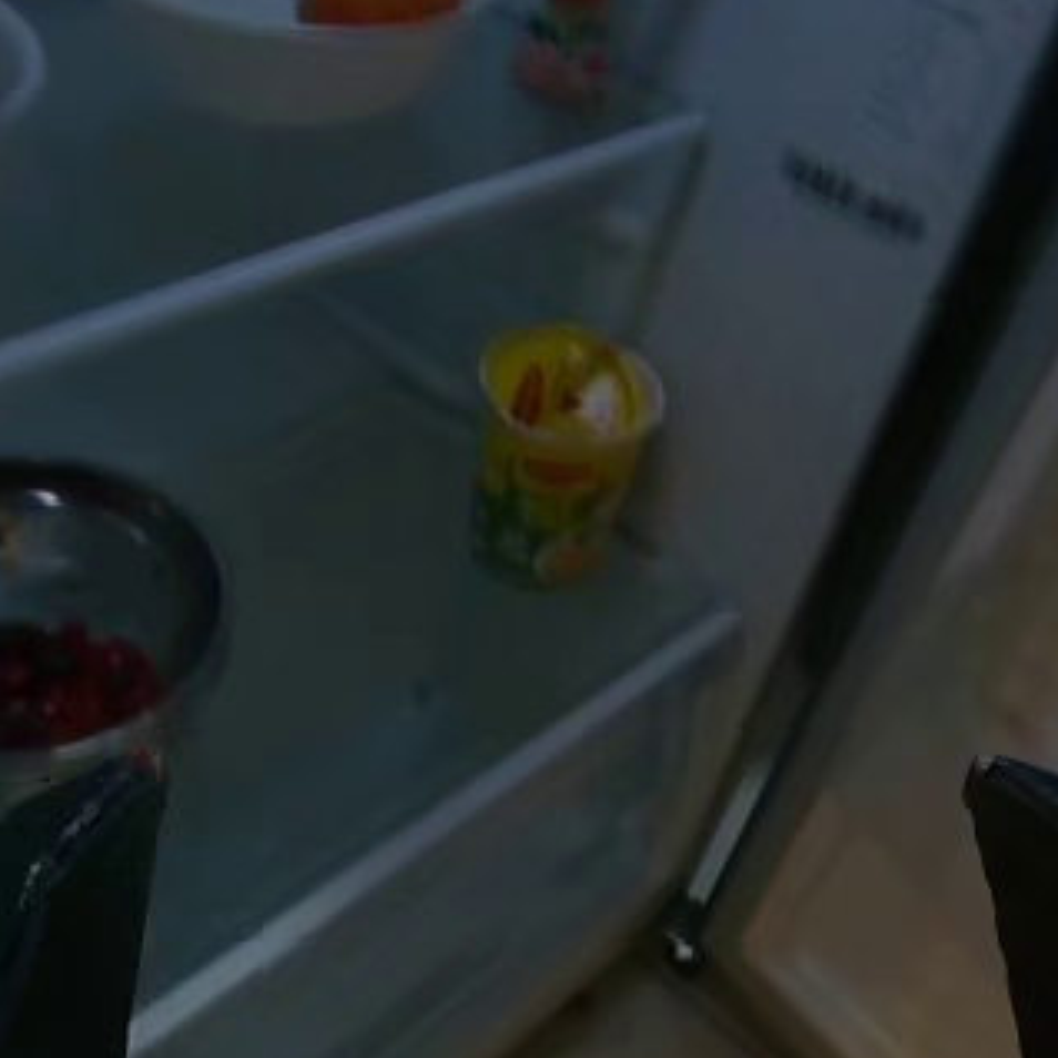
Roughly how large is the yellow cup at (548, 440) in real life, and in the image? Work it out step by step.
Real size ≈ 11.3 cm
Edges: (496, 560), (594, 338)
Apparent size = √((594 − 496)² + (560 − 338)²) = 243 px
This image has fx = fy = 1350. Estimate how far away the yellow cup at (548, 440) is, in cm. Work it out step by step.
Distance from the camera = focal length × real size / apparent size = 1350 × 11.3 / 243 = 62.8 cm
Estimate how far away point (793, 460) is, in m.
0.606
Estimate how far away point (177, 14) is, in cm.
39.9
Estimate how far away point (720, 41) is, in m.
0.515
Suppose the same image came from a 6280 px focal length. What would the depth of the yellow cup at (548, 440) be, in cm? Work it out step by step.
Distance from the camera = focal length × real size / apparent size = 6280 × 11.3 / 243 = 292.0 cm
